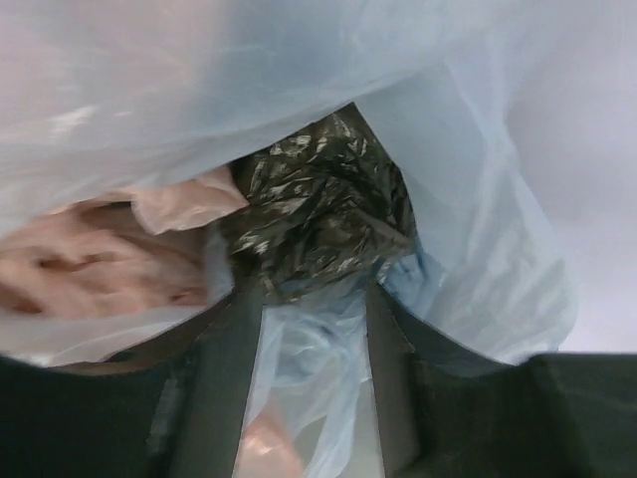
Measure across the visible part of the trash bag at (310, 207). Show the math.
Actual span ≈ 7.9 cm
Endpoints: (228, 242), (398, 171)
Span in the image = √((398 − 228)² + (242 − 171)²) = 184 px
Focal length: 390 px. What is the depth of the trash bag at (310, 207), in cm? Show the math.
Distance from the camera = focal length × actual span / span in the image = 390 × 7.9 / 184 = 16.7 cm
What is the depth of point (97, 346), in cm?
13.5
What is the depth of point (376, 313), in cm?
11.7
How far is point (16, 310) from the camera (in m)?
0.14
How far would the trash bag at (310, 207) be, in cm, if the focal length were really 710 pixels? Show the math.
Distance from the camera = focal length × actual span / span in the image = 710 × 7.9 / 184 = 30.5 cm
